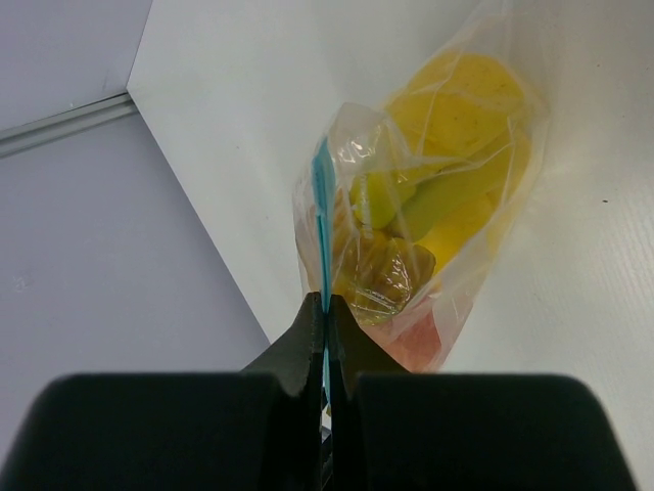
(1) With the surface at (611, 171) as zero, what's the depth of the surface at (251, 230)? Report lengths in centimetres. Round it.
Solution: 36
(2) Where along the depth axis is the surface at (203, 193), counting from the camera? Report lengths in centimetres. Round it.
Solution: 63
(3) how far between the surface at (79, 17) and the surface at (219, 358)
Report lengths in centimetres. Round it.
Solution: 57
(4) How far is the surface at (183, 240) from me, looking through this camera? Report lengths in centimetres. Round it.
Solution: 74
